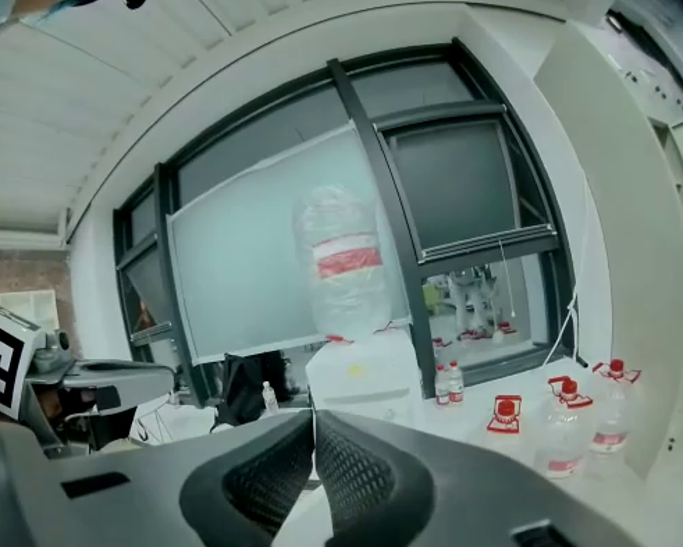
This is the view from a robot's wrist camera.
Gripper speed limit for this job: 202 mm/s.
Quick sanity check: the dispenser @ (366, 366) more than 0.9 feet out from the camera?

yes

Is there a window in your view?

Yes, there is.

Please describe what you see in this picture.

A dark gripper points toward a white water dispenser topped with a large jug, in front of dark-framed windows, with red-capped bottles on the white surface to the right.

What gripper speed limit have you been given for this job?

202 mm/s

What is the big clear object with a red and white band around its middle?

It is a large plastic water jug.

